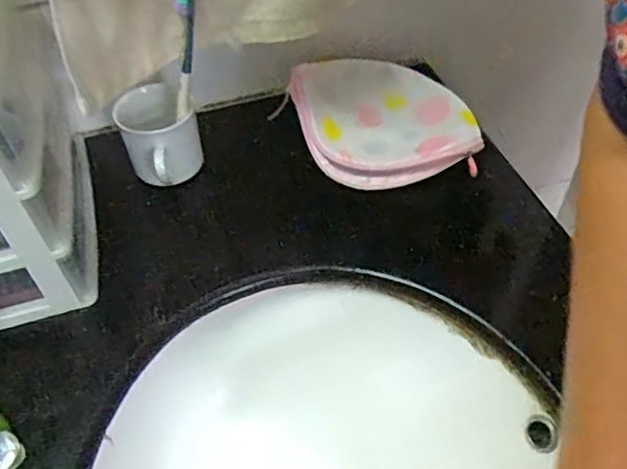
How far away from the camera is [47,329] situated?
498mm

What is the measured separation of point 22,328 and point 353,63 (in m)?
0.446

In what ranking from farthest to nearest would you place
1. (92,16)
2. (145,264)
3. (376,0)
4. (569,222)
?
(569,222), (376,0), (145,264), (92,16)

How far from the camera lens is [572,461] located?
307 millimetres

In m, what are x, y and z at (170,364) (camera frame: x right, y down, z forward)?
(-0.135, 0.122, 0.550)

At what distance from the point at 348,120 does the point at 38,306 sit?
0.351m

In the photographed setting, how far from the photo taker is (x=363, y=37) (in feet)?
2.300

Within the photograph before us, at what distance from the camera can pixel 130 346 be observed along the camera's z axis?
493mm

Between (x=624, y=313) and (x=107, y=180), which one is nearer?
(x=624, y=313)

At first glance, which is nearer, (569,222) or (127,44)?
(127,44)

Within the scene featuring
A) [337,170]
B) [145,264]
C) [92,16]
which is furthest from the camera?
[337,170]

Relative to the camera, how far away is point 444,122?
0.624 m

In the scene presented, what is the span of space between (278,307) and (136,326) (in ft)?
0.461

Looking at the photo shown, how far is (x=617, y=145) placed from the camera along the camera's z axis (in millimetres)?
327

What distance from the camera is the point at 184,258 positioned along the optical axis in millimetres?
558

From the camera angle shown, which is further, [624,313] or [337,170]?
[337,170]

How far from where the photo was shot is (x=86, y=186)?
58.3 centimetres

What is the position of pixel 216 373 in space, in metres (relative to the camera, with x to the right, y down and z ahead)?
(-0.093, 0.134, 0.561)

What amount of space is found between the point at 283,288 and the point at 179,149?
0.176m

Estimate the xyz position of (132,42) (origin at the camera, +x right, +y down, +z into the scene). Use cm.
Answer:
(-15.2, -16.2, 49.7)

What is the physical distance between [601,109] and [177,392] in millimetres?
419

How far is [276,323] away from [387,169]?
0.617 ft

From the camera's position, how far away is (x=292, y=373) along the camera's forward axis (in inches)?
22.78
